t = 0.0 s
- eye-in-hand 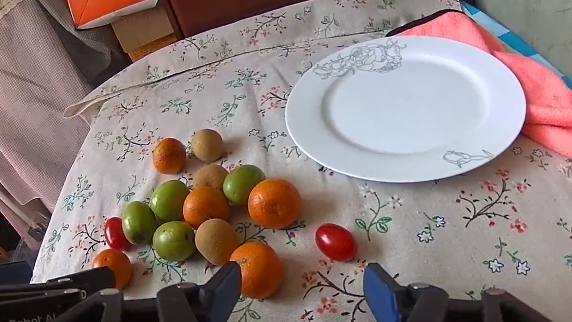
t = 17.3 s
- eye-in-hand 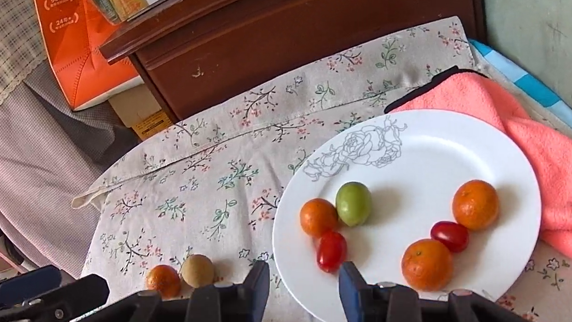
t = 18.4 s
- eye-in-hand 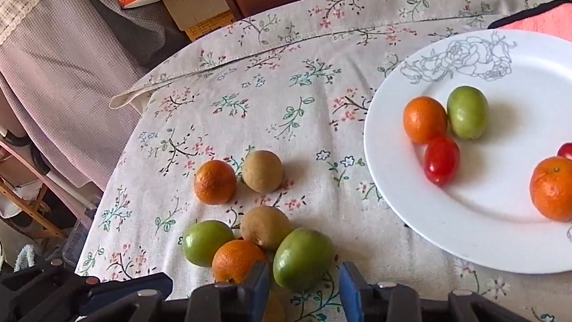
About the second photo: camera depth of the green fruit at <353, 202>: 0.245 metres.
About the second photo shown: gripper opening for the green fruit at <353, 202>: 0.026 metres.
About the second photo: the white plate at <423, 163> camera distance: 0.271 metres.
